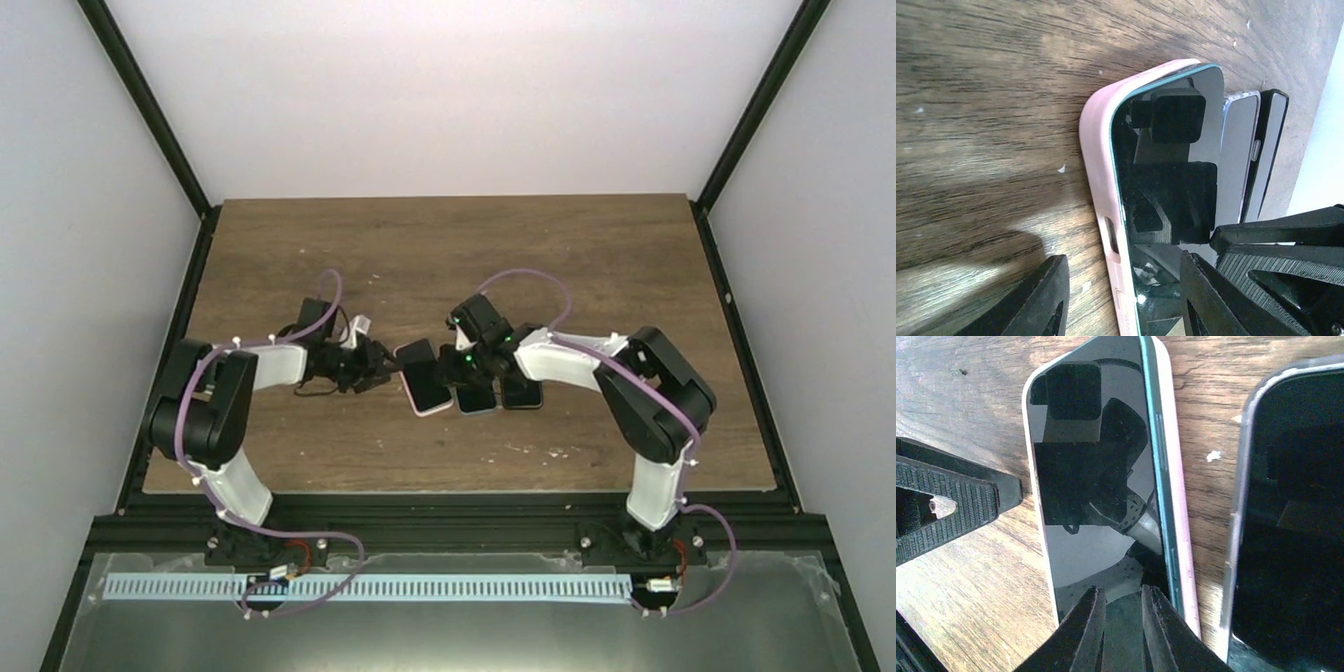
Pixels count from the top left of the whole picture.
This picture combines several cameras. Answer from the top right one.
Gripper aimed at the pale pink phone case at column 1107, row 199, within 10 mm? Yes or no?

no

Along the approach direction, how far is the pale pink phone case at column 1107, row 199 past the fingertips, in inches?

about 0.4 in

